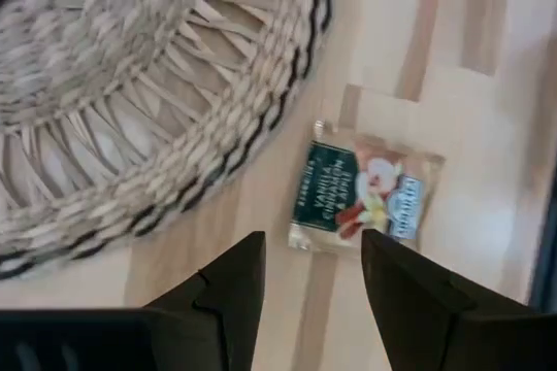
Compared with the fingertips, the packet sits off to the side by 3.5 cm to the right.
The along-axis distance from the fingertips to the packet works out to 7.8 cm.
